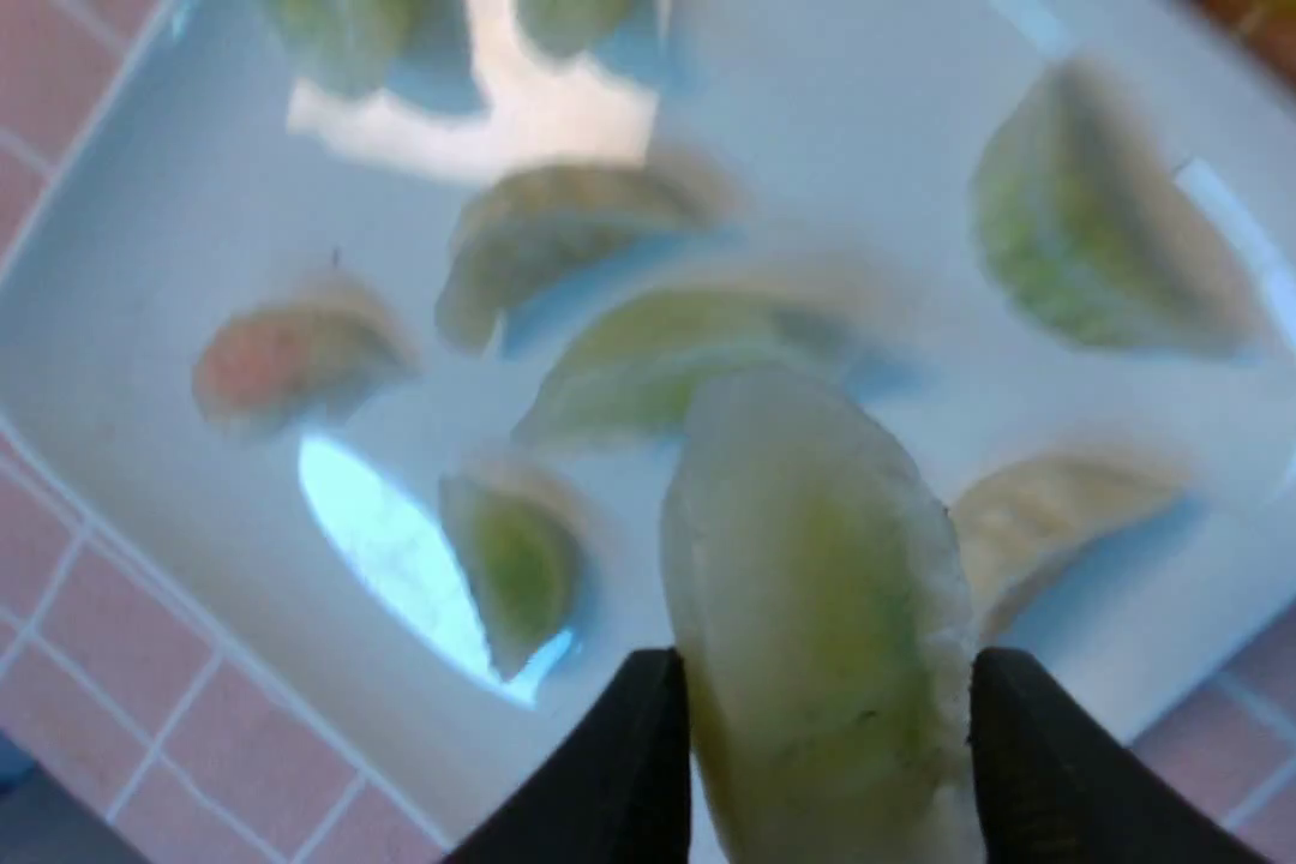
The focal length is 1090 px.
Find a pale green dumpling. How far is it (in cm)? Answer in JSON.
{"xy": [679, 337], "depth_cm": 21.2}
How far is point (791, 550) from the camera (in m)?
0.107
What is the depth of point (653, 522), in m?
0.225
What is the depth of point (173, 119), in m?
0.225
